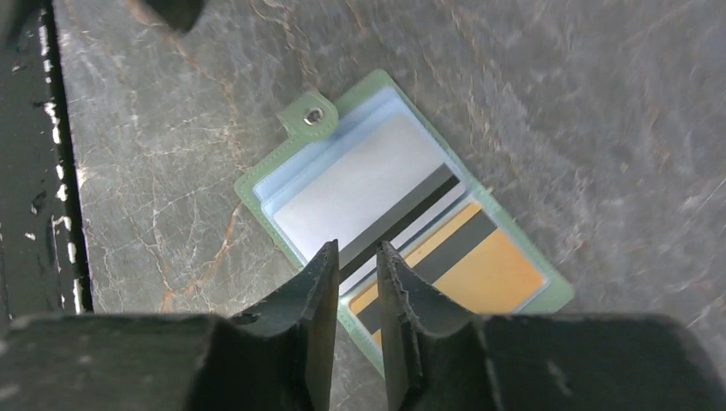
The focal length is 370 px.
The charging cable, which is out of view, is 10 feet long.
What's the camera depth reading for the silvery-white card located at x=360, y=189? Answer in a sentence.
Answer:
The distance between the camera and the silvery-white card located at x=360, y=189 comes out to 191 millimeters.
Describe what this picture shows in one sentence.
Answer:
A black gripper is above a sage-green holder containing a silvery-white card and a gold card, each with a dark stripe, on a grey marble-patterned surface.
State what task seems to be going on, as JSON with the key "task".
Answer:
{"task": "Handling cards in a card holder, perhaps inserting or removing one with the gripper"}
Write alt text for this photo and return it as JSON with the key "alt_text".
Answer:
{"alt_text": "Black gripper fingers over a green card holder with a silvery-white card and a gold card on a grey veined surface"}
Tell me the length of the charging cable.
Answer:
The charging cable is 10 feet long.
